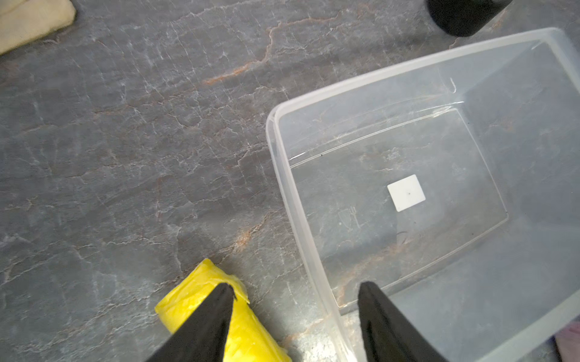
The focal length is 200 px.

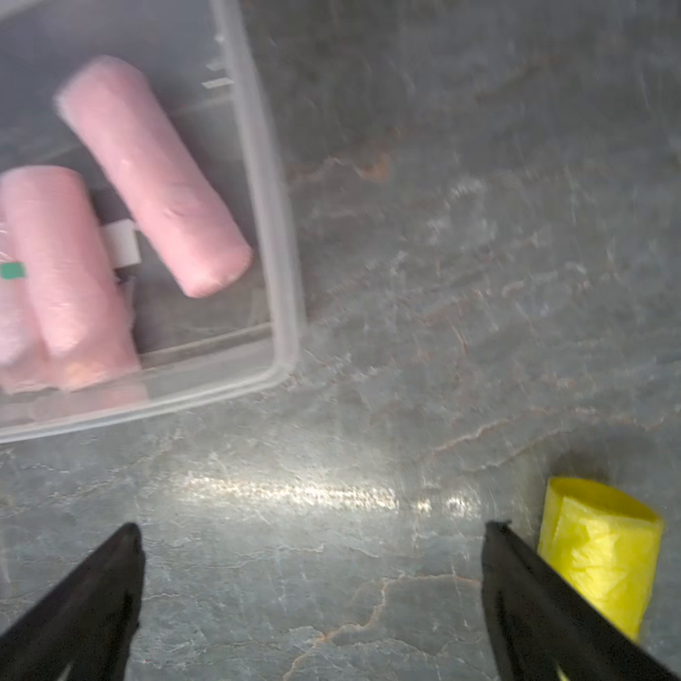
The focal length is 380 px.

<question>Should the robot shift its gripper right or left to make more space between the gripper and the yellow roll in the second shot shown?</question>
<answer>Left</answer>
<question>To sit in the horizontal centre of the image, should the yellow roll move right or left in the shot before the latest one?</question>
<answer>Right</answer>
